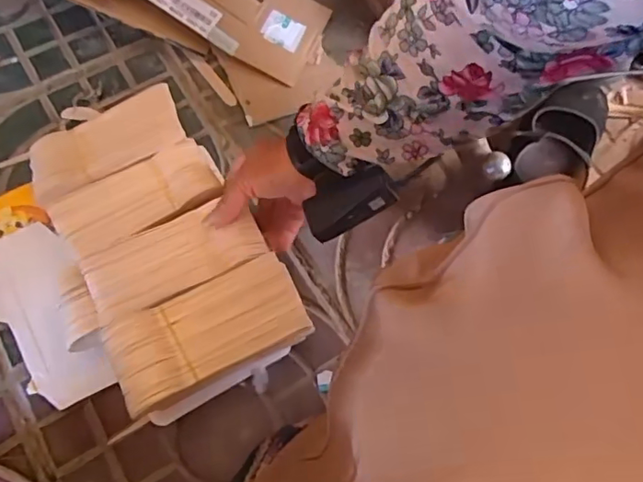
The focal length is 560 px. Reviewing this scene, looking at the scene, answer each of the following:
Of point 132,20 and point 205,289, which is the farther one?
point 132,20

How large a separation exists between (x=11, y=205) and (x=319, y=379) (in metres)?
0.409

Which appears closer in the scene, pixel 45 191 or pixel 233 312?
pixel 233 312

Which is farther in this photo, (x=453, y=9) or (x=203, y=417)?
(x=203, y=417)

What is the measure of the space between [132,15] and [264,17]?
0.169 meters

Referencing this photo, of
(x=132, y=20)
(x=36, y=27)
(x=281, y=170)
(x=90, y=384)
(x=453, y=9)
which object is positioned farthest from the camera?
(x=36, y=27)

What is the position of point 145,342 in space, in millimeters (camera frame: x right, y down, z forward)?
(-142, 82, 450)

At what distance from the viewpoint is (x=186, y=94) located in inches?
28.60

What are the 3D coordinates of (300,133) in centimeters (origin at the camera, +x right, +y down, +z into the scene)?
(-1.6, -8.2, 42.8)

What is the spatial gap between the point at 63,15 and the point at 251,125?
0.353 metres

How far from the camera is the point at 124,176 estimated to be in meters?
0.586

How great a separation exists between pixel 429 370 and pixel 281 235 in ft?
1.348

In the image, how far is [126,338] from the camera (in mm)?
449

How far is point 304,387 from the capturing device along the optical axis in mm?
558

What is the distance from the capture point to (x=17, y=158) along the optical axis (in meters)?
0.684

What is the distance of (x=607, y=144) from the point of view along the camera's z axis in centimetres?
72.8

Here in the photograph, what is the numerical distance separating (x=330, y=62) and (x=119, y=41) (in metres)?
0.297

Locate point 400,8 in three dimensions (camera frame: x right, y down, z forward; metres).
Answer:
(0.050, -0.146, 0.353)

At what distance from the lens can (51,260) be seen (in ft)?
1.981

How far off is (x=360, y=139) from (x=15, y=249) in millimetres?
424

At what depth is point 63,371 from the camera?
0.555m

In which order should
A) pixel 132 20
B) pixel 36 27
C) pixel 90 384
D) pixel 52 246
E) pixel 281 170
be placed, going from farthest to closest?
pixel 36 27 > pixel 132 20 > pixel 52 246 > pixel 90 384 > pixel 281 170

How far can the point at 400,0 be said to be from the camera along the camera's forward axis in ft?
1.161
